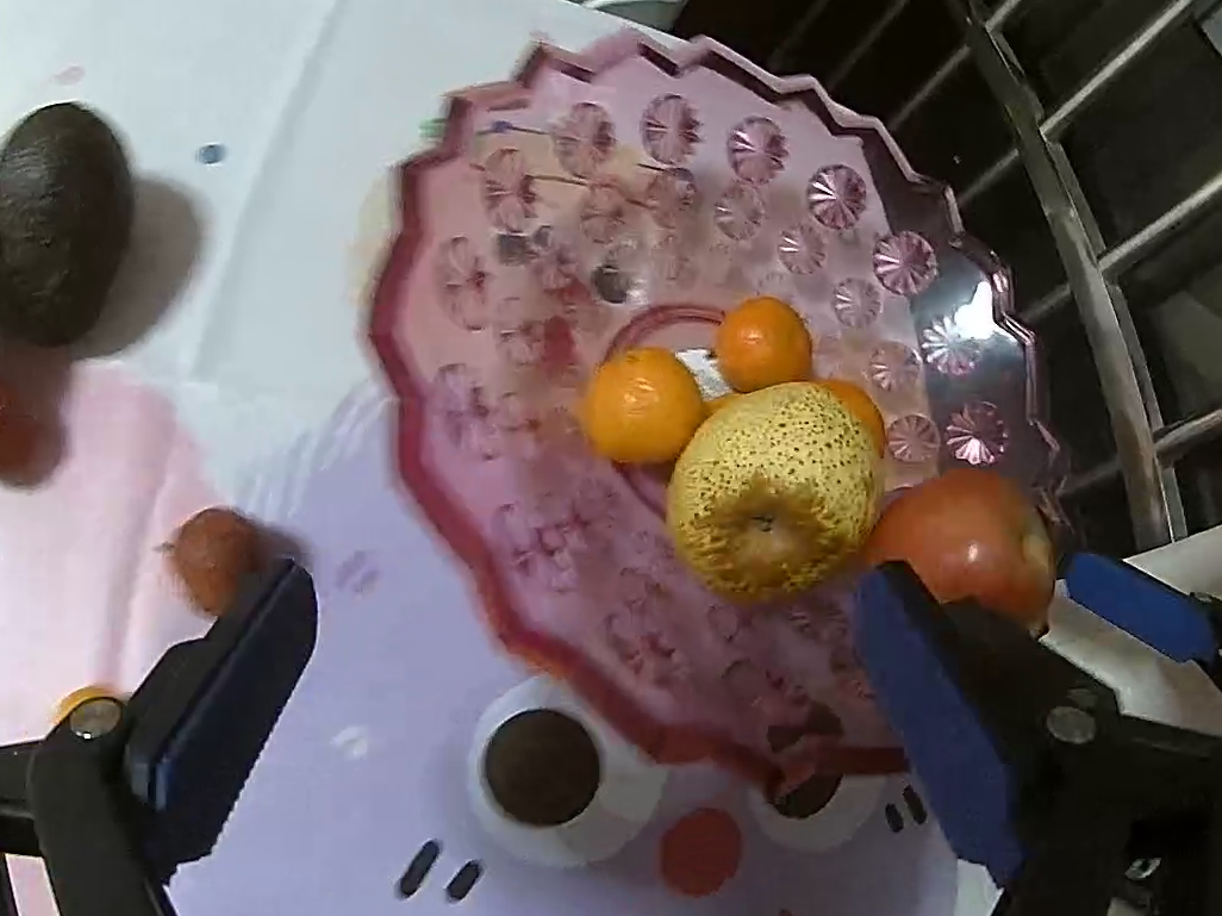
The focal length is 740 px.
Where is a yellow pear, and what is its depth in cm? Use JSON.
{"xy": [774, 485], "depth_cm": 20.1}
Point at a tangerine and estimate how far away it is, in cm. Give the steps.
Pixel: (642, 404)
Edge pixels: (597, 451), (684, 364)
Size in pixels = √((684 - 597)² + (451 - 364)²) = 123 px
True size ≈ 4.1 cm
Depth = focal length × true size / size in pixels = 740 × 4.1 / 123 = 24.7 cm
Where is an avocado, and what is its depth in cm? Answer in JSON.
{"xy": [60, 199], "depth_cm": 18.4}
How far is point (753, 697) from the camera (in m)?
0.190
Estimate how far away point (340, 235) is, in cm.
26.6
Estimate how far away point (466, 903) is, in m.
0.182
